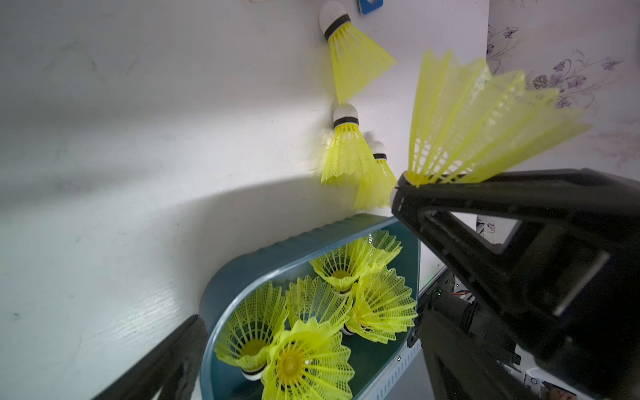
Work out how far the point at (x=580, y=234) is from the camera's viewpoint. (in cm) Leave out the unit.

7.6

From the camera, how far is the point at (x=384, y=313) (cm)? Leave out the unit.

24.4

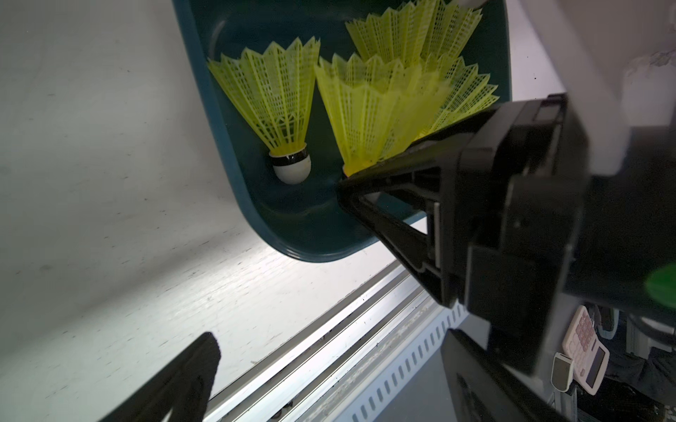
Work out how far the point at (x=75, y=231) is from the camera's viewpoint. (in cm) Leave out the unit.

12.4

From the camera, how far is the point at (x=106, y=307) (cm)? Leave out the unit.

13.3

